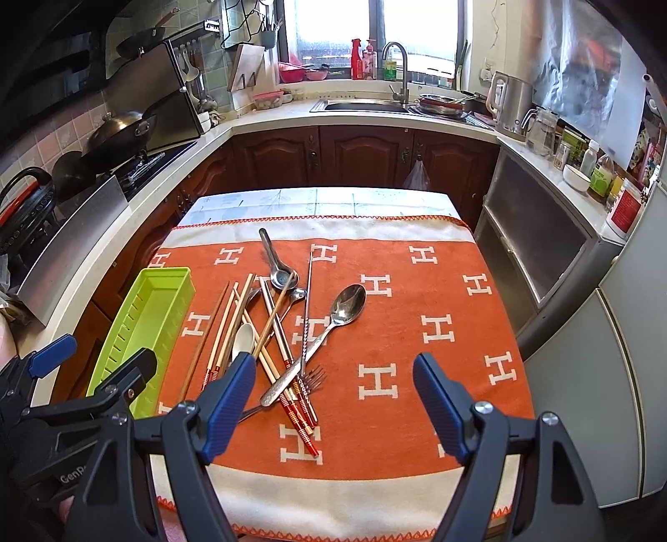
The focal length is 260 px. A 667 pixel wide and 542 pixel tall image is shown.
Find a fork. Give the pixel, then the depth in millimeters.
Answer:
[315,375], 293 millimeters

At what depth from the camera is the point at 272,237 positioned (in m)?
0.465

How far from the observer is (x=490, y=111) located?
844 millimetres

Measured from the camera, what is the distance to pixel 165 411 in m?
0.253

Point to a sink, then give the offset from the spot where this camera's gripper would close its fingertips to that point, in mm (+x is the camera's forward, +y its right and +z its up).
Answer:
(363,104), offset (866, 140, 918)

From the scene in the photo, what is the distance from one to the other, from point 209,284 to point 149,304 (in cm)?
12.4

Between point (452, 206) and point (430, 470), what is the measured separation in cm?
54.1

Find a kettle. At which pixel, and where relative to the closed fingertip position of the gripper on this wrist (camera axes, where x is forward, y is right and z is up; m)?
[511,104], offset (0.535, 0.746, 0.807)

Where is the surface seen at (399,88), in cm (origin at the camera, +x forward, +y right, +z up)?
(101.5, 34.6, 105.8)

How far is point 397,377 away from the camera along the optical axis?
0.288m

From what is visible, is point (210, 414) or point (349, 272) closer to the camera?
point (210, 414)

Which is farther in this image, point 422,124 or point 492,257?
point 492,257

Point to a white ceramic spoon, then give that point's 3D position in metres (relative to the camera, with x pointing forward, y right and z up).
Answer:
(243, 340), at (0.311, -0.117, -0.068)

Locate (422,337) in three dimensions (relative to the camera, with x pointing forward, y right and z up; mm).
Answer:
(322, 119, -66)

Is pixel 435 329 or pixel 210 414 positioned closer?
pixel 210 414

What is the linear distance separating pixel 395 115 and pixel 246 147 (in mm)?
595

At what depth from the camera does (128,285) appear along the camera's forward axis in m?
0.432

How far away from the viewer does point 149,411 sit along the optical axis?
0.783 feet

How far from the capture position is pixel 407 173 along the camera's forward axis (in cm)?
94.0

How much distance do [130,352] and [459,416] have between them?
1.434 feet

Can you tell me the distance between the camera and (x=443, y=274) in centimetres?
39.4
